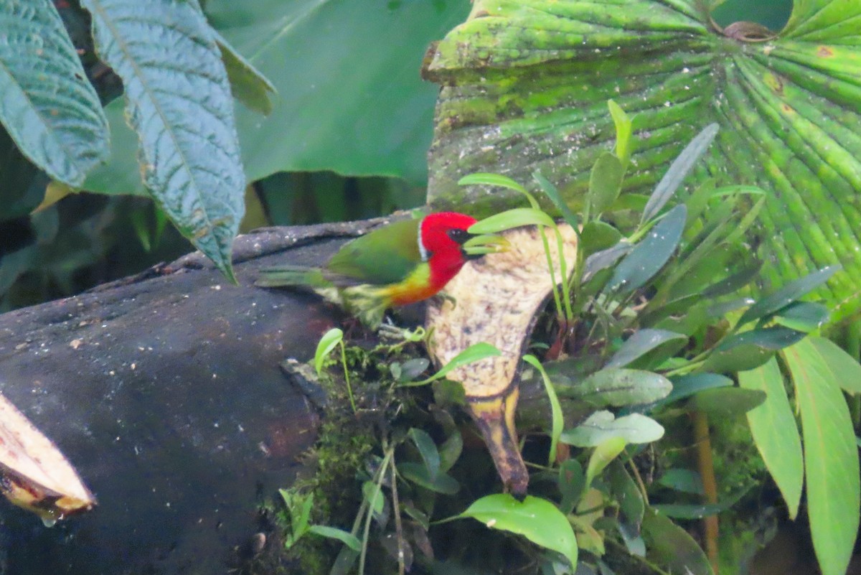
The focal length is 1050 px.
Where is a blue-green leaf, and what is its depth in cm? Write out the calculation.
Location: (679, 171)
Edges: (641, 220), (714, 124)
Apparent size = sqrt((714 - 641)**2 + (220 - 124)**2) = 121 px
True size ~ 6.6 cm
Depth = focal length * true size / apparent size = 1050 * 6.6 / 121 = 57.3 cm
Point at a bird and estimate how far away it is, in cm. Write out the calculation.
Location: (391, 265)
Edges: (255, 284), (499, 236)
Apparent size = sqrt((499 - 255)**2 + (284 - 236)**2) = 249 px
True size ~ 14.3 cm
Depth = focal length * true size / apparent size = 1050 * 14.3 / 249 = 60.3 cm
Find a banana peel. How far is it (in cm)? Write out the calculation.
Location: (502, 325)
Edges: (507, 491), (509, 230)
Apparent size = sqrt((509 - 507)**2 + (491 - 230)**2) = 261 px
True size ~ 14.7 cm
Depth = focal length * true size / apparent size = 1050 * 14.7 / 261 = 59.1 cm
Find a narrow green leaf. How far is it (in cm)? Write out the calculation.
Location: (776, 431)
Edges: (761, 366), (793, 517)
Apparent size = sqrt((793 - 761)**2 + (517 - 366)**2) = 154 px
True size ~ 8.6 cm
Depth = focal length * true size / apparent size = 1050 * 8.6 / 154 = 58.6 cm
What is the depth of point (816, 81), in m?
0.643
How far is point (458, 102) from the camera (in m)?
0.678
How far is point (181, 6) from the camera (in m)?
0.460
